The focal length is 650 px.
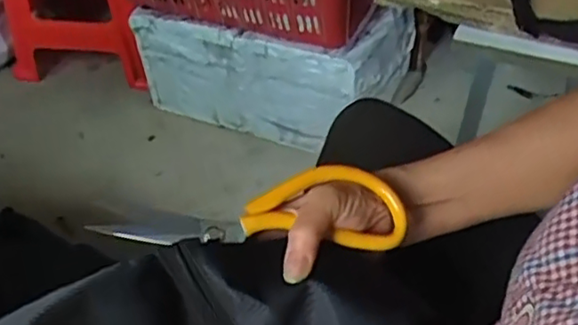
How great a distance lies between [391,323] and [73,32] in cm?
112.1

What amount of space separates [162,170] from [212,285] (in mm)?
881

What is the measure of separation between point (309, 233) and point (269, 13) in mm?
734

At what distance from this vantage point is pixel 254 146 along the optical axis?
48.49 inches

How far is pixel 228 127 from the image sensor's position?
1326mm

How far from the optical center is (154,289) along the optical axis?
366 millimetres

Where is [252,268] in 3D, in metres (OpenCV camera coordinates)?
(-0.022, 0.063, 0.380)

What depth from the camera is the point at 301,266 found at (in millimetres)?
376

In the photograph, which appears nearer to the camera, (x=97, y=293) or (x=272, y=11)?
(x=97, y=293)

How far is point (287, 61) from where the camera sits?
113.0cm

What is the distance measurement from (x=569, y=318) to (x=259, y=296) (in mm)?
174

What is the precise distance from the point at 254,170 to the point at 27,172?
0.449 metres

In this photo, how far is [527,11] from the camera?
61.0 cm

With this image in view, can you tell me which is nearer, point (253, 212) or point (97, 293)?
point (97, 293)

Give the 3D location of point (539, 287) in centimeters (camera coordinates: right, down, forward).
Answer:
(11.0, 5.5, 28.3)

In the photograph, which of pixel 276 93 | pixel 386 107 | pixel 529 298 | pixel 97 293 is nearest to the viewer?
pixel 529 298

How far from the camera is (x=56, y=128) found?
52.21 inches

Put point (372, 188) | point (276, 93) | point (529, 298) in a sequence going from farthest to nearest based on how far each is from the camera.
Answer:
1. point (276, 93)
2. point (372, 188)
3. point (529, 298)

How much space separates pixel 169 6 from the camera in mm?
1193

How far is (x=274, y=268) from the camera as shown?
0.382m

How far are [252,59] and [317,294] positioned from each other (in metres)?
0.835

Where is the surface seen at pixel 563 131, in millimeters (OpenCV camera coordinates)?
(192, -22, 453)
